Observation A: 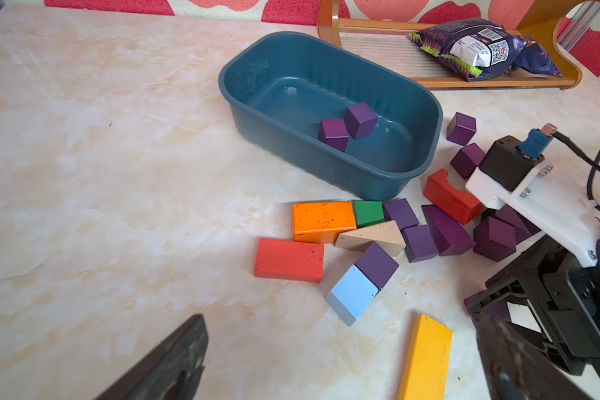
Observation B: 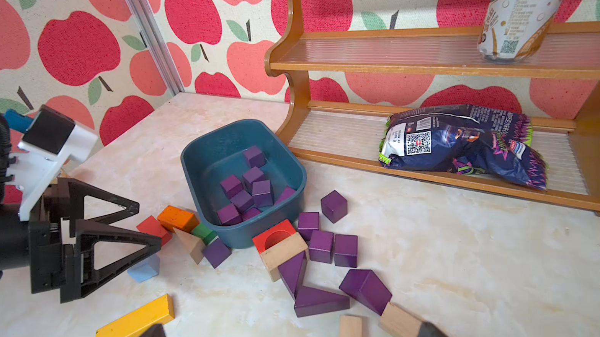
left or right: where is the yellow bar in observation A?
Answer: right
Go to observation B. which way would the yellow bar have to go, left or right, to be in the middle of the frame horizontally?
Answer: right
